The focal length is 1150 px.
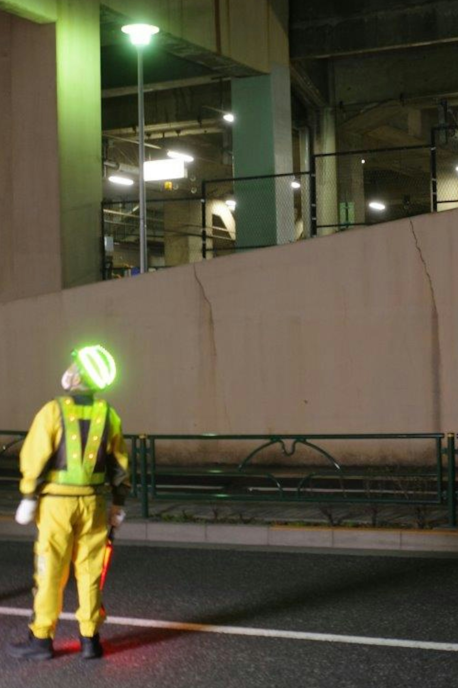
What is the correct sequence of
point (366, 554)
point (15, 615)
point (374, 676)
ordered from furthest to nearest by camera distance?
point (366, 554) > point (15, 615) > point (374, 676)

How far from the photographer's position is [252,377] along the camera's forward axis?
17.6 meters

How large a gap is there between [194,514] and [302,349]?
5604 mm

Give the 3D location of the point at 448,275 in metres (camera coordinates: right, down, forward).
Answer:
(3.16, -0.98, 16.48)

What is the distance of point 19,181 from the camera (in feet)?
65.5

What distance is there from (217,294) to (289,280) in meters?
1.17

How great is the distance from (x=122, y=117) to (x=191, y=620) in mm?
22490

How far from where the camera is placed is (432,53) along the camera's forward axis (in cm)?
2674

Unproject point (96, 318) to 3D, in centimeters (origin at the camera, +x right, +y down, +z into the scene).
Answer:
(-214, -41, 1848)

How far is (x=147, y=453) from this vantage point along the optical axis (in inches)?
503

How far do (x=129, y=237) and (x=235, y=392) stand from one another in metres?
24.1

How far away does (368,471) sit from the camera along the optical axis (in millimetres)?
15271

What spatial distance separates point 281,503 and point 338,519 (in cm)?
92

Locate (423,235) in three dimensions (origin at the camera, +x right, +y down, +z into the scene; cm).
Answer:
(283, -158, 1668)

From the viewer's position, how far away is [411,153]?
33264 millimetres

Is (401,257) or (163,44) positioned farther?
(163,44)

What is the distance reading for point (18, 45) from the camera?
2004 cm

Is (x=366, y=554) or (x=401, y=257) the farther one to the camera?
(x=401, y=257)

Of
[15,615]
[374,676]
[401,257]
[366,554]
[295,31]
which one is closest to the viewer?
[374,676]

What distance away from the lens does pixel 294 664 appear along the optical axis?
6960 mm

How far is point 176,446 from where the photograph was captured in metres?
17.5

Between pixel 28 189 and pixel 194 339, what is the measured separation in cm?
441
